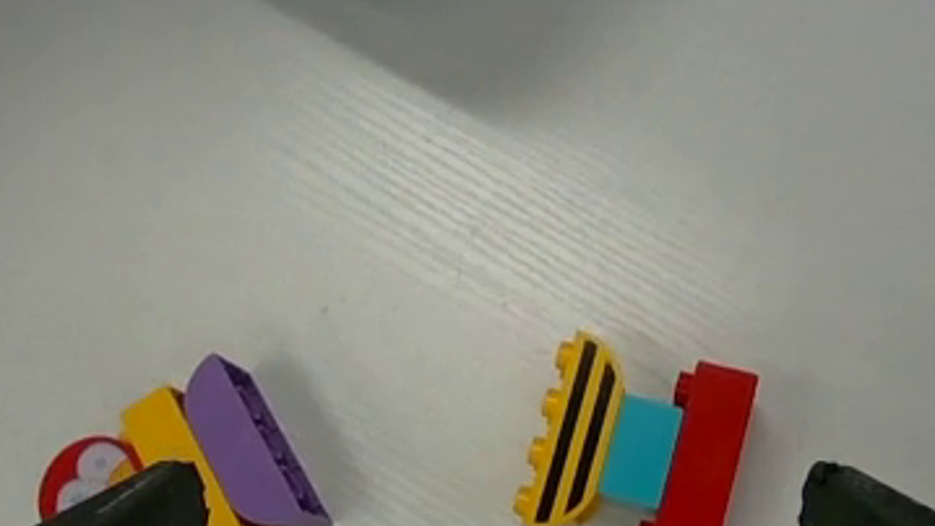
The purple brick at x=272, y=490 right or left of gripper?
Left.
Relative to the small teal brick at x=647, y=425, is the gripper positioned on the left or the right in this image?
Left.
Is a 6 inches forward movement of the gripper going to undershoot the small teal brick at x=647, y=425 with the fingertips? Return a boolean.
False
